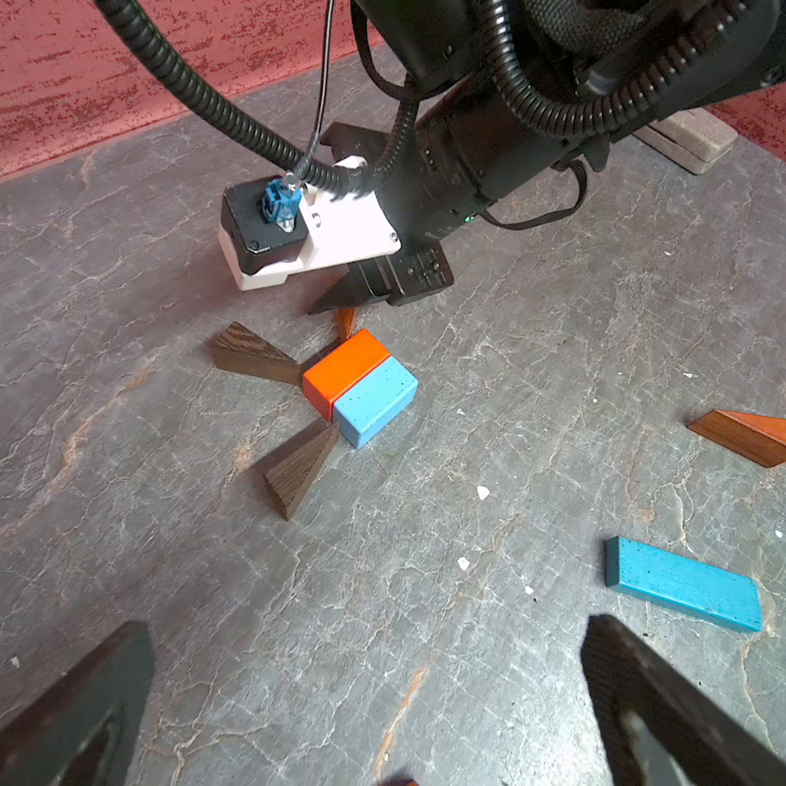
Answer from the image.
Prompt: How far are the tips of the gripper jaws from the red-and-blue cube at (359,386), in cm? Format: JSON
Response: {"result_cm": 21.8}

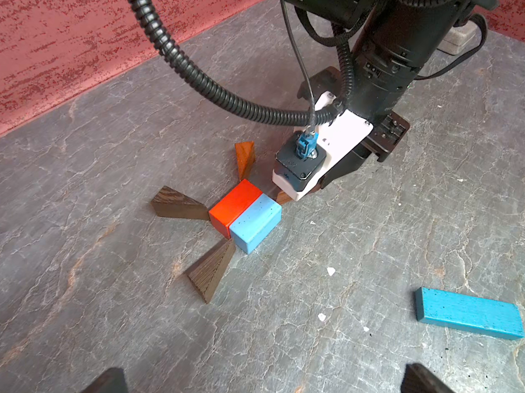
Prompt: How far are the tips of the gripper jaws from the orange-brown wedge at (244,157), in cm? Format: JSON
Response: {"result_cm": 28.8}

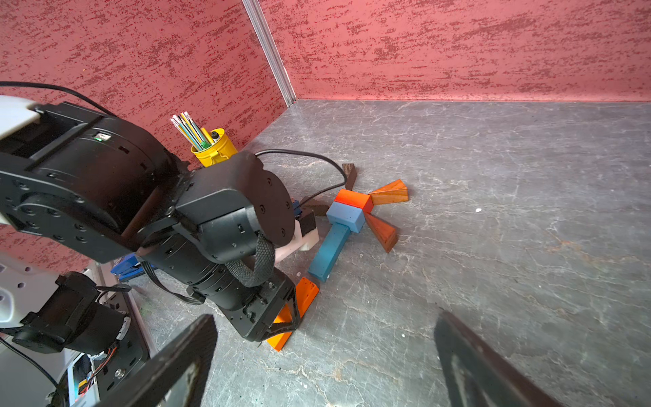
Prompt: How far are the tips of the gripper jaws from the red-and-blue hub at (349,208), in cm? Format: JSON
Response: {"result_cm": 29.6}

